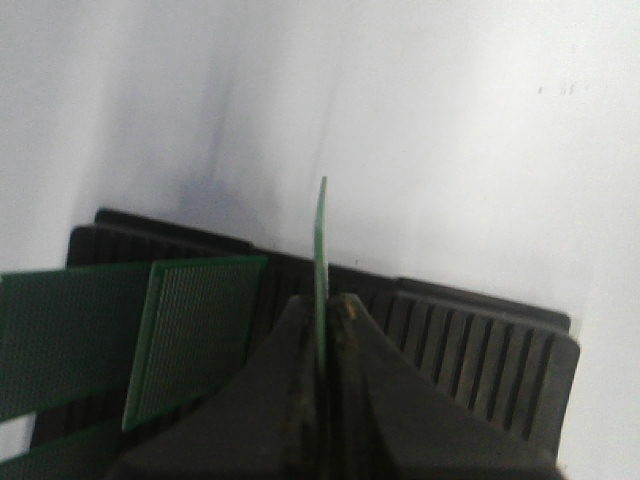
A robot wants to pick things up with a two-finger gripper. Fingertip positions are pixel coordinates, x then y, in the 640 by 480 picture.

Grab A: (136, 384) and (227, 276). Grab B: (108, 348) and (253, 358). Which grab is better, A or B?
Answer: B

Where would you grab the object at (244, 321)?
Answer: [[115, 315], [250, 345]]

